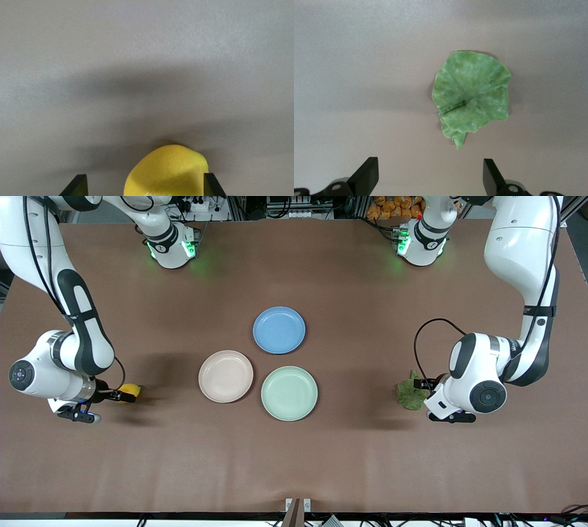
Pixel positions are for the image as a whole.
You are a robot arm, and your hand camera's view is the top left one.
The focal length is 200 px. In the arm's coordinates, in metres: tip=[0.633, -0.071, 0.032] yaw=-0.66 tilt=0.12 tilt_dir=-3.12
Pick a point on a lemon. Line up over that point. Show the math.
Lemon: at (165, 193)
Going straight down, the gripper lands at: (146, 176)
Offset right in the image ≈ 0.018 m
Offset up in the image ≈ 0.000 m
Image right, in the arm's axes = (cos(yaw), sin(yaw)) = (cos(-0.66), sin(-0.66)) = (0.790, -0.613)
Image up, in the arm's axes = (-sin(yaw), cos(yaw)) = (0.613, 0.790)
Move = offset right × image right + offset up × image up = 0.018 × (0.790, -0.613) + 0.000 × (0.613, 0.790) = (0.014, -0.011) m
Goal = tip + move = (0.633, -0.071) + (0.014, -0.011) = (0.647, -0.082) m
Distance to move = √(0.014² + (-0.011)²) = 0.018 m
Already lined up (within 0.02 m)? 0.018 < 0.02, so yes
